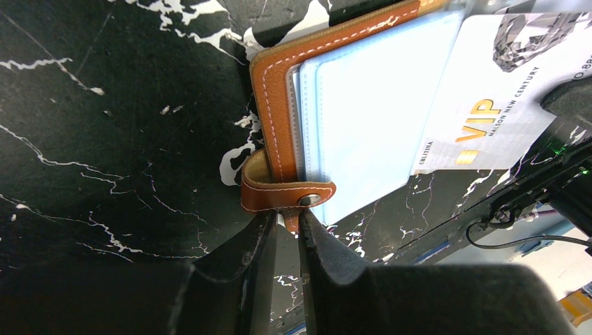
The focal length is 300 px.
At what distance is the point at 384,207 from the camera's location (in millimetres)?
205

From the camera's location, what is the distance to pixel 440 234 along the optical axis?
31.7 centimetres

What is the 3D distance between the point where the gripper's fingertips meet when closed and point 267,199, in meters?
0.030

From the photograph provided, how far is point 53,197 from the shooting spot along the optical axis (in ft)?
0.310

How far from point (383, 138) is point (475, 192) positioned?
0.186 metres

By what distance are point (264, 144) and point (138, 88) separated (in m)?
0.044

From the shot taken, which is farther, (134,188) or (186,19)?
(134,188)

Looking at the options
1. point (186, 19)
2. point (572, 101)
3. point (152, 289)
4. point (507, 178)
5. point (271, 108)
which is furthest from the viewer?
point (507, 178)

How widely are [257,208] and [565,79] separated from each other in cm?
13.1

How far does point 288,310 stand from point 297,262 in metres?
0.097

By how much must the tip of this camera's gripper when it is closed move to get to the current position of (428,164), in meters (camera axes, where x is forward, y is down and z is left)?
(0.012, -0.021, -0.076)

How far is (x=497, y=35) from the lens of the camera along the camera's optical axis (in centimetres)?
10.4

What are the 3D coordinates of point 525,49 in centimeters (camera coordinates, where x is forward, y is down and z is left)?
(10.8, -4.4, -8.5)

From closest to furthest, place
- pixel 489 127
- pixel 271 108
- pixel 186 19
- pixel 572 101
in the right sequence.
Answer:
pixel 186 19
pixel 271 108
pixel 572 101
pixel 489 127

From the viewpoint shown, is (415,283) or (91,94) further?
(91,94)

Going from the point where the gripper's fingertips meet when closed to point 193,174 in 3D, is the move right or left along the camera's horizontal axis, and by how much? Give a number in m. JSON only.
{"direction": "left", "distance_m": 0.034}

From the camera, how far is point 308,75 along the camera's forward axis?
0.291 feet

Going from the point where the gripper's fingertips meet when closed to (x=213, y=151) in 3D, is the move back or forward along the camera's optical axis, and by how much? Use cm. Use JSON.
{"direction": "back", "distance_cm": 4.1}

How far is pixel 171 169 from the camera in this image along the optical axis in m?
0.106

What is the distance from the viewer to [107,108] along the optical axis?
82 millimetres

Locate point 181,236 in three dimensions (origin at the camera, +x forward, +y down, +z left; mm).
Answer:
(135, 30, 49)

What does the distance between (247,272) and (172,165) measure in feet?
0.187

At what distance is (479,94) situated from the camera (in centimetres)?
12.3

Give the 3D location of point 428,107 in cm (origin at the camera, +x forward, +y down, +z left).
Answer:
(12.4, -2.6, -5.7)

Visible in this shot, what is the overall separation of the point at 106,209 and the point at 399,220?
0.197 m

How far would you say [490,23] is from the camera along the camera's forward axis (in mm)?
101

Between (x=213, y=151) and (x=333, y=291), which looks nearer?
(x=333, y=291)
